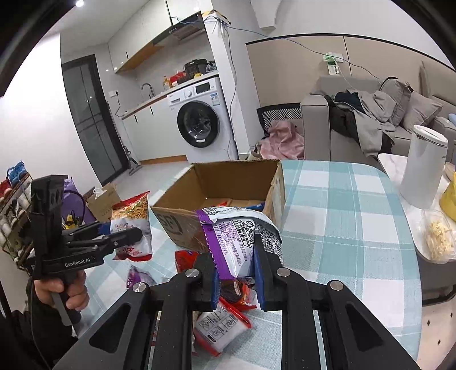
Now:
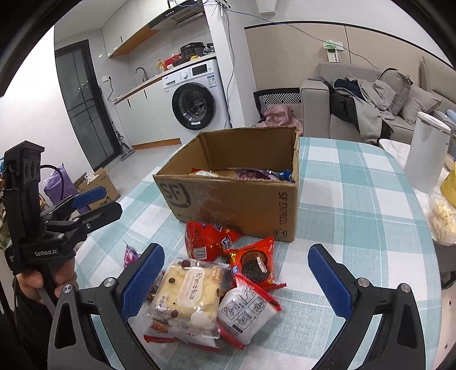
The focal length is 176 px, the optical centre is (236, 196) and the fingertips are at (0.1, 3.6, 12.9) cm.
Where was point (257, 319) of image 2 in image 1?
[228, 332]
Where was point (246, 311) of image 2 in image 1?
[219, 325]
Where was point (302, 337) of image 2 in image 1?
[269, 352]
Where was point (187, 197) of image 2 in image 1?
[179, 226]
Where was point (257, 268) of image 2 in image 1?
[232, 290]
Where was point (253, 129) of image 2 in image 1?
[241, 162]
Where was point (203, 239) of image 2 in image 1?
[189, 264]
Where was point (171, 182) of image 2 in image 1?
[165, 214]
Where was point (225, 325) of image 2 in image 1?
[202, 335]
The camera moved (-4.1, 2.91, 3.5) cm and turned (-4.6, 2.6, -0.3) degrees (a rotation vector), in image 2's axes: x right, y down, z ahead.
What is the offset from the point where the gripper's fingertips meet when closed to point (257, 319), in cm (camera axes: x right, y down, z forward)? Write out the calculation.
Same point in image 1: (228, 332)
Lens distortion: too large to triangulate
Depth ≈ 15.2 cm
Right of the camera ≈ 2.2 cm
Down from the camera ≈ 13.0 cm
Offset = (right, down, depth) − fingertips = (2.2, 13.0, 15.2) − (0.1, 3.6, 12.9) = (2.1, 9.4, 2.3) cm
Between the fingers? no
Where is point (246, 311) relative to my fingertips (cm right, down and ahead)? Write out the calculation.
Same point in image 1: (219, 325)
Lens distortion: too large to triangulate
Depth ≈ 15.5 cm
Right of the camera ≈ 1.1 cm
Down from the camera ≈ 12.0 cm
Offset = (right, down, depth) − fingertips = (1.1, 12.0, 15.5) − (0.1, 3.6, 12.9) = (1.0, 8.4, 2.6) cm
Between the fingers? no
